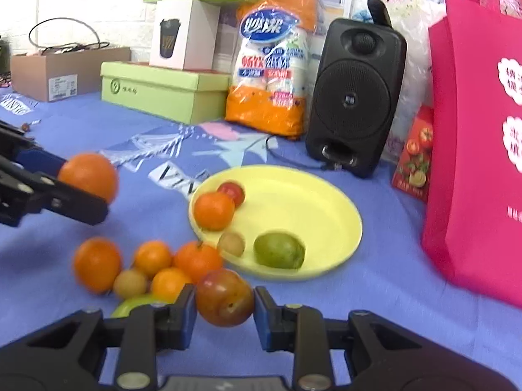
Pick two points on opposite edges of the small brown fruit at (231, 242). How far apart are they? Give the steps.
True size ≈ 2.4 cm
Endpoints: (218, 239), (245, 246)
Size in pixels = √((245 - 218)² + (246 - 239)²) = 28 px
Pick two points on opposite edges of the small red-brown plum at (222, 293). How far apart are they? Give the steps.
True size ≈ 2.6 cm
Endpoints: (217, 270), (231, 327)
Size in pixels = √((231 - 217)² + (327 - 270)²) = 59 px
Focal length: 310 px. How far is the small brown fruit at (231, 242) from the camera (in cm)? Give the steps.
Depth = focal length · true size / size in pixels = 310 · 2.4 / 28 = 26.6 cm
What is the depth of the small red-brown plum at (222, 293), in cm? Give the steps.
Depth = focal length · true size / size in pixels = 310 · 2.6 / 59 = 13.7 cm
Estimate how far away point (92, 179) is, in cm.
18.2
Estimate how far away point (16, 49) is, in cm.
111.1
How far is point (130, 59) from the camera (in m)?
0.755
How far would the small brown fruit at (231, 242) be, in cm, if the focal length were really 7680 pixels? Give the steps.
Depth = focal length · true size / size in pixels = 7680 · 2.4 / 28 = 658.3 cm
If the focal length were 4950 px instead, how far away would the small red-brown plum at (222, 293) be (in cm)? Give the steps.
Depth = focal length · true size / size in pixels = 4950 · 2.6 / 59 = 218.1 cm
